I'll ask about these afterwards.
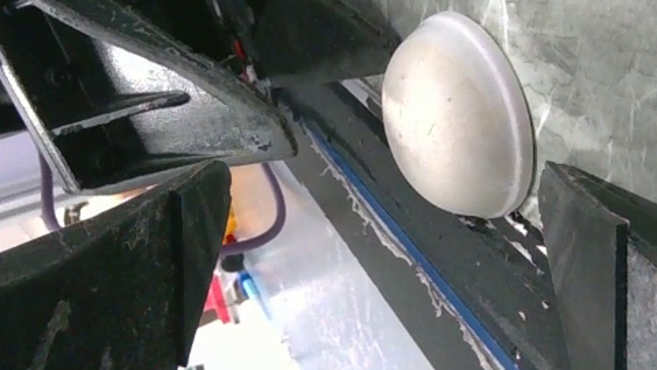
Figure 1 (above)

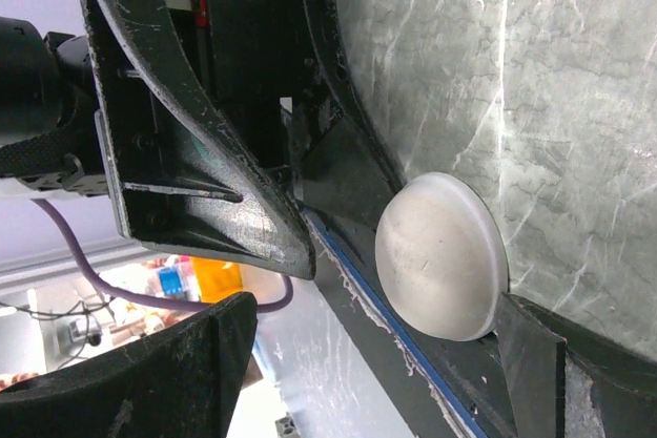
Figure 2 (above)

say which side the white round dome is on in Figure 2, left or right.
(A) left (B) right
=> B
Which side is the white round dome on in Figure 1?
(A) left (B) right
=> B
